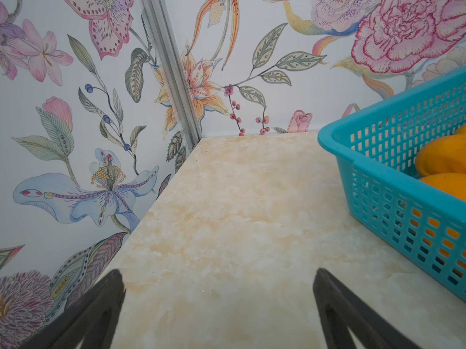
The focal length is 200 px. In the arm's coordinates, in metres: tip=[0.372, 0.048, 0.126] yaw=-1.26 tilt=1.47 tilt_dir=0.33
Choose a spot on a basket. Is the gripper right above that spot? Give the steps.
Basket: at (396, 211)
Where the gripper would land: below the picture
Gap right in the picture ≈ 0.144 m
Gap up in the picture ≈ 0.069 m
Picture right, in the arm's axes = (cos(yaw), sin(yaw)) = (cos(-1.26), sin(-1.26)) = (0.306, -0.952)
Picture up, in the arm's axes = (-sin(yaw), cos(yaw)) = (0.952, 0.306)
Move = gap right × picture right + gap up × picture up = 0.144 × (0.306, -0.952) + 0.069 × (0.952, 0.306) = (0.110, -0.116) m
Goal = tip + move = (0.372, 0.048) + (0.110, -0.116) = (0.482, -0.068) m
Length of the move = √(0.110² + (-0.116)²) = 0.160 m
Lined up (within 0.02 m)? 0.160 ≥ 0.02, so no
